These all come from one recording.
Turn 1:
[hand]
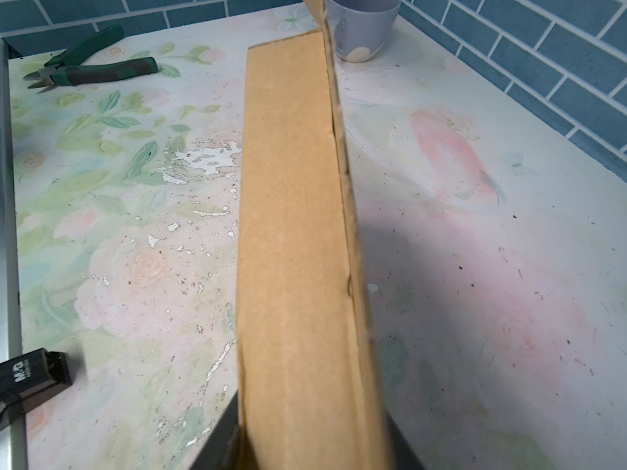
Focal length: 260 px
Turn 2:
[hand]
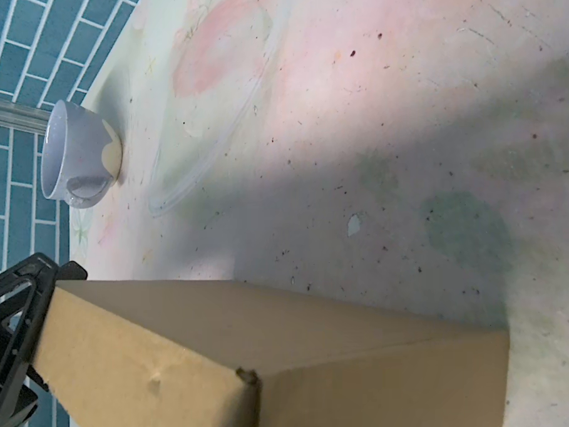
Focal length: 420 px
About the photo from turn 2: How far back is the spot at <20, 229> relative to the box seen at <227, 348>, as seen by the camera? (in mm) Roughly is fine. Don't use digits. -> Five hundred ninety-six millimetres
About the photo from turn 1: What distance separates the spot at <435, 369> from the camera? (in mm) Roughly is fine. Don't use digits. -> Two hundred forty millimetres
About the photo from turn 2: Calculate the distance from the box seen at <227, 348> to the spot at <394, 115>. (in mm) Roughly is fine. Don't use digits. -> One hundred seventy-five millimetres
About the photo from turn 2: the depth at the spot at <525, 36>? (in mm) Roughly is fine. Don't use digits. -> Two hundred two millimetres
